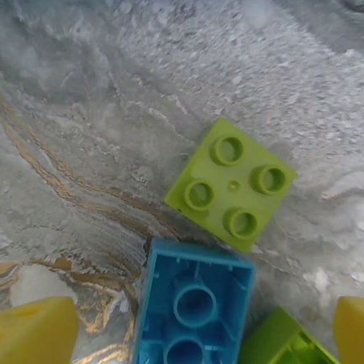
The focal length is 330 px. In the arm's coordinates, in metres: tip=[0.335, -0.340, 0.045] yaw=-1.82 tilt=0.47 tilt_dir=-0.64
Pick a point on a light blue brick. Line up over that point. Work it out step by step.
Light blue brick: at (192, 312)
Going straight down, the gripper lands at: (201, 307)
Offset right in the image ≈ -0.002 m
Offset up in the image ≈ -0.001 m
Image right, in the arm's axes = (cos(yaw), sin(yaw)) = (cos(-1.82), sin(-1.82)) = (-0.247, -0.969)
Image up, in the arm's axes = (-sin(yaw), cos(yaw)) = (0.969, -0.247)
Move = offset right × image right + offset up × image up = -0.002 × (-0.247, -0.969) + (-0.001) × (0.969, -0.247) = (0.000, 0.002) m
New position = tip + move = (0.335, -0.340) + (0.000, 0.002) = (0.335, -0.338) m
Distance to move = √(0.000² + 0.002²) = 0.002 m
Lined up to begin with (within 0.02 m)? 0.002 < 0.02, so yes
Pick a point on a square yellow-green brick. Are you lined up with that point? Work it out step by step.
Square yellow-green brick: at (231, 185)
Going straight down, the gripper lands at: (201, 307)
Offset right in the image ≈ 0.010 m
Offset up in the image ≈ 0.038 m
Image right, in the arm's axes = (cos(yaw), sin(yaw)) = (cos(-1.82), sin(-1.82)) = (-0.247, -0.969)
Image up, in the arm's axes = (-sin(yaw), cos(yaw)) = (0.969, -0.247)
Move = offset right × image right + offset up × image up = 0.010 × (-0.247, -0.969) + 0.038 × (0.969, -0.247) = (0.034, -0.019) m
New position = tip + move = (0.335, -0.340) + (0.034, -0.019) = (0.369, -0.359) m
Distance to move = √(0.034² + (-0.019)²) = 0.039 m
Lined up (within 0.02 m)? 0.039 ≥ 0.02, so no
